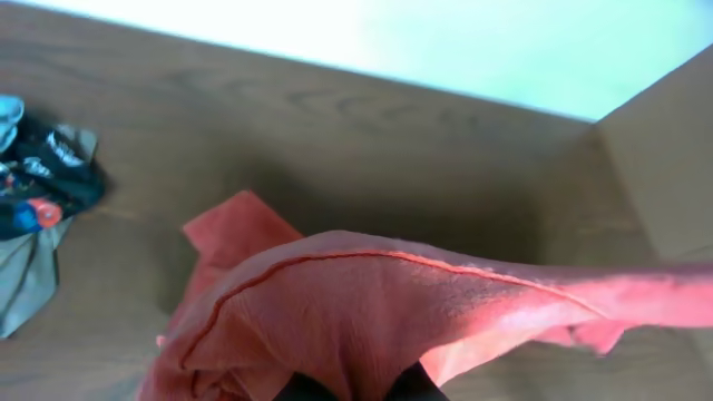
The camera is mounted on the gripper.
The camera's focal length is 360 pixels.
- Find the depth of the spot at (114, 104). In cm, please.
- approximately 53.8 centimetres
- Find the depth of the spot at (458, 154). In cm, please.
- approximately 77.2 centimetres
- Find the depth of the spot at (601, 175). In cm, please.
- approximately 94.5 centimetres
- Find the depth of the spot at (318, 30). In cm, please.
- approximately 65.0 centimetres
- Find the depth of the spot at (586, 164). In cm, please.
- approximately 94.1 centimetres
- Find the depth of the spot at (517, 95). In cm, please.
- approximately 88.0 centimetres
